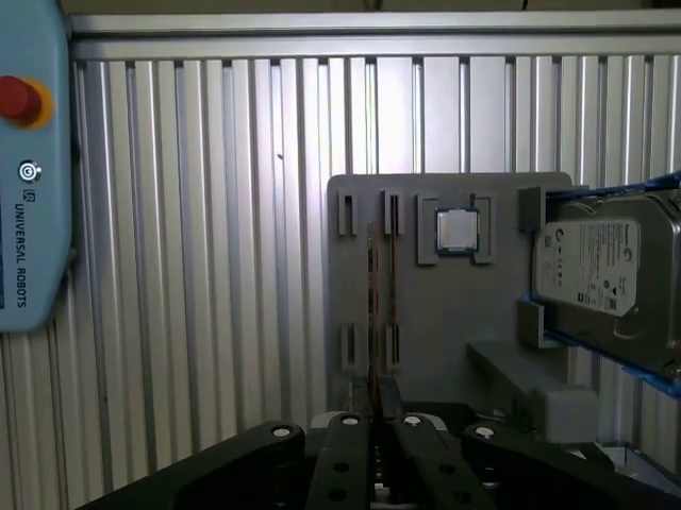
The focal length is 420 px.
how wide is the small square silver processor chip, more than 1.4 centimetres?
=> Yes
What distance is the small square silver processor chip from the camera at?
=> Roughly 34.1 centimetres
